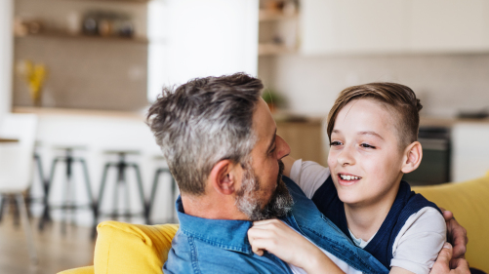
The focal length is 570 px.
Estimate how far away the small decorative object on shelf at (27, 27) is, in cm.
624.2
